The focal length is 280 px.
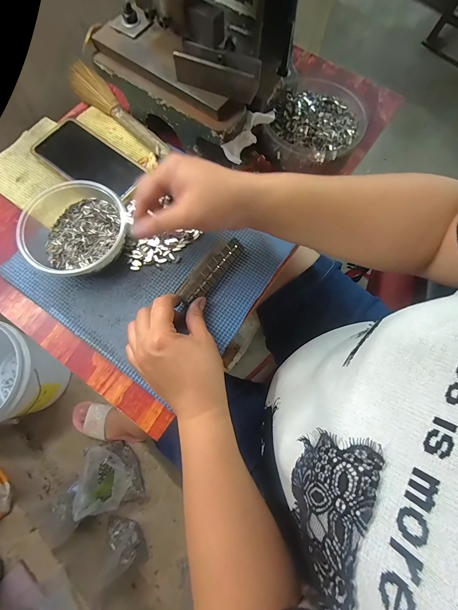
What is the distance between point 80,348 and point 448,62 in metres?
2.546

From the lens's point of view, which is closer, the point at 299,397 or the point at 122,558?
the point at 299,397

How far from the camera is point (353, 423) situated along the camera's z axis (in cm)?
19.0

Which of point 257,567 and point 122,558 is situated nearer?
point 257,567

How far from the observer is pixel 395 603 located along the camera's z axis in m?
0.123

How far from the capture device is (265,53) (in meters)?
0.395

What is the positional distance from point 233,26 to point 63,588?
1.154 m

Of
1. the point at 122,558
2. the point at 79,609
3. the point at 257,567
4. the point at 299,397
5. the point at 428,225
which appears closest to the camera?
the point at 257,567

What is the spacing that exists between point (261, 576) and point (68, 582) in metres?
0.761

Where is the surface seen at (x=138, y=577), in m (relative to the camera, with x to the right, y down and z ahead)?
(-0.265, 0.799, 0.807)

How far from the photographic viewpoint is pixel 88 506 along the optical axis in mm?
761

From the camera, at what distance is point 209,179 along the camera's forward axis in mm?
226

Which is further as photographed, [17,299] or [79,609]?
[79,609]

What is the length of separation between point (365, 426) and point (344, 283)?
1.049 ft

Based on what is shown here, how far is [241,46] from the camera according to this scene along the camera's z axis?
356 millimetres

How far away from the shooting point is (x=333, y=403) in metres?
0.222

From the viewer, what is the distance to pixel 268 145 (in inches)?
14.78

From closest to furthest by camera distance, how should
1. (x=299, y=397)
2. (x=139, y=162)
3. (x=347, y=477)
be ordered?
(x=347, y=477), (x=299, y=397), (x=139, y=162)

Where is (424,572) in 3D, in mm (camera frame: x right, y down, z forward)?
(90, 123, 127)

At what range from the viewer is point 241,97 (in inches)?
11.89

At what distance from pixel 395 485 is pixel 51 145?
1.690ft

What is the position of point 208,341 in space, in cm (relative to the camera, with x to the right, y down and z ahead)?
(-2.0, 3.6, 27.5)
